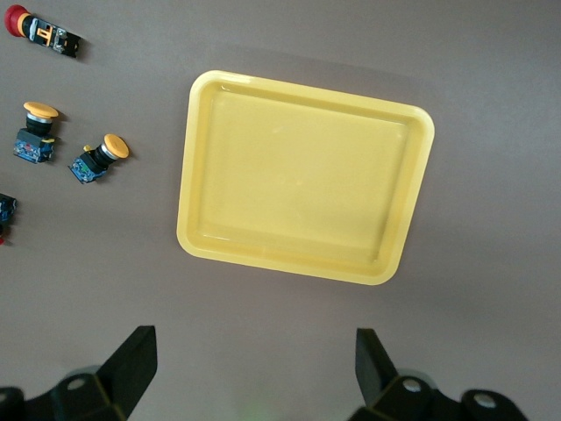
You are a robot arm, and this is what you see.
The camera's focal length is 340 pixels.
[request] If this image were projected onto a see-through screen, is the yellow-capped button at (116, 145) on the left or right for viewers behind the screen? Format: JSON
[reply] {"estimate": "right"}
[request] Splitting the image down the middle, would the left piece hold less or more of the yellow-capped button at (116, 145) than the right piece? Format: JSON
[reply] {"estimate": "more"}
